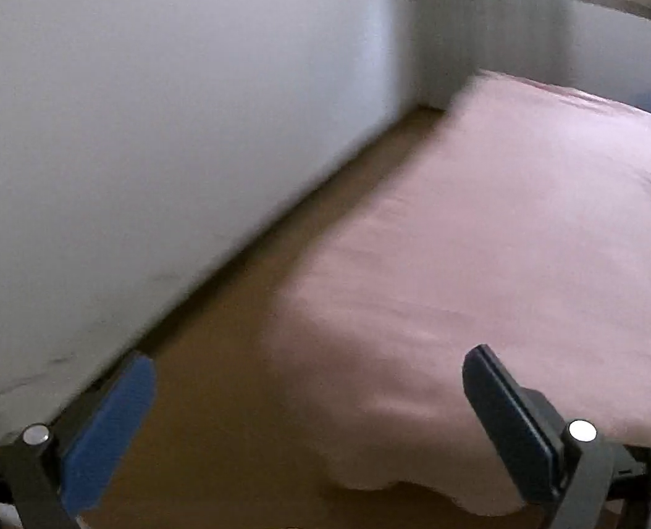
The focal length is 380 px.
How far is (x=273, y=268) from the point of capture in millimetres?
1276

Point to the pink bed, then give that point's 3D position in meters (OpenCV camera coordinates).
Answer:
(524, 246), at (0.331, -0.027, 0.574)

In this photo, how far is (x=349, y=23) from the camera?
1452mm

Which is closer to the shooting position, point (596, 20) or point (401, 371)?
point (401, 371)

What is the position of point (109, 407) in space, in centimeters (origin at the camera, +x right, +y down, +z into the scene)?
(-5.2, 3.5, 7.7)

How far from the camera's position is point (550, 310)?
1.527 feet

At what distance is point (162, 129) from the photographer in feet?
2.87

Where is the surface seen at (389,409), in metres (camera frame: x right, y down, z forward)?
(0.077, 0.174, 0.431)

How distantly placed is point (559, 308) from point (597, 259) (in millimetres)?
154

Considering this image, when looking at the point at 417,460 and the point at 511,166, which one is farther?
the point at 511,166

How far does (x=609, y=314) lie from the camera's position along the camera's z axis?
436 millimetres

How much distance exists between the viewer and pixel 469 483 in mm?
394

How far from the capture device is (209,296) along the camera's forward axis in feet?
3.90

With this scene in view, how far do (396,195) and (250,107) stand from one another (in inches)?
25.91

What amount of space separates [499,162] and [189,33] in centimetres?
85.5

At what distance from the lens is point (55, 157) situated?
64.0 cm

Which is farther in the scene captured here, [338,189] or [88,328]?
[338,189]

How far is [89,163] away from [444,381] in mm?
823
